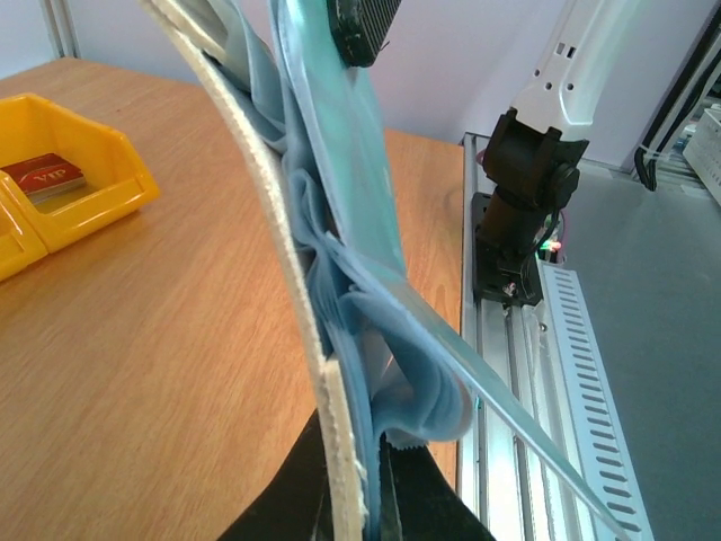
- How far is point column 427, row 201 from where the picture was taken?
- 57.3 cm
- Does point column 589, row 160 lie beyond 30 cm of the camera? Return a boolean.
- true
- Distance of point column 582, row 304 from the lens?
- 45.7 cm
- What depth would a depth sensor at the camera report for point column 658, row 264?
- 53.5 cm
- I need the actual distance from point column 546, row 507 to point column 582, row 304, not the on-screen one.
- 23.0 cm
- How far away from the viewer does point column 597, row 361 sit?
- 40.0 cm
- Can you tell how far point column 709, row 326 is from the camera?
- 45.9 cm
- For this image, determine the depth of point column 546, row 507.
- 29.5 cm
